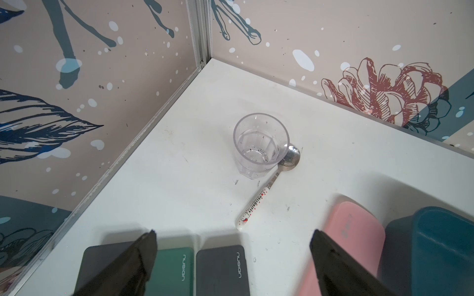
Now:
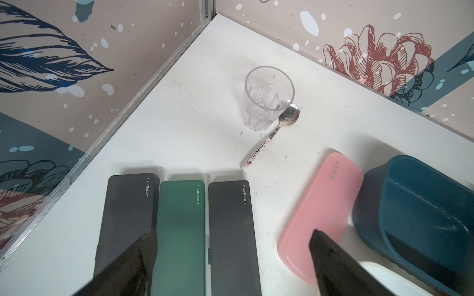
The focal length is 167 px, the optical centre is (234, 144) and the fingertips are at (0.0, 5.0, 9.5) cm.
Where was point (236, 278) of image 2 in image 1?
out of view
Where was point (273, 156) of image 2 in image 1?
[273, 209]
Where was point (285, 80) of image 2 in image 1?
[278, 125]
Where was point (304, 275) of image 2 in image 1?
out of view
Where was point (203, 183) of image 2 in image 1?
[192, 249]
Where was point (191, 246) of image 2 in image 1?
out of view
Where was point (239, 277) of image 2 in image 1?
out of view
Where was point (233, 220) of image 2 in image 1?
out of view
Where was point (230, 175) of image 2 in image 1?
[223, 235]
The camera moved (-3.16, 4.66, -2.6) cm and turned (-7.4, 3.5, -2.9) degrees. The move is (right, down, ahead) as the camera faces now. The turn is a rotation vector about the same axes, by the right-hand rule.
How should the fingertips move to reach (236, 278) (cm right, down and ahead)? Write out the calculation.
Same point in image 1: out of view, so can't triangulate
Estimated depth: about 23.1 cm
Right of the camera: about 0.4 cm
Down from the camera: about 17.4 cm
From the fingertips = (right, down, depth) - fingertips = (0.4, 17.4, 23.1) - (0.0, 5.0, 9.5) = (0.4, 12.4, 13.6) cm
Between the fingers? no
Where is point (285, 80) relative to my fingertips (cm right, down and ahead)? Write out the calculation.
Same point in image 1: (278, 125)
Lens distortion: small, but non-square pixels can throw off triangulation
Estimated depth: about 28.5 cm
Right of the camera: about 8.8 cm
Down from the camera: about -10.4 cm
From the fingertips = (right, down, depth) - fingertips = (8.8, -10.4, 28.5) - (0.0, 5.0, 9.5) = (8.8, -15.4, 19.0) cm
Between the fingers? no
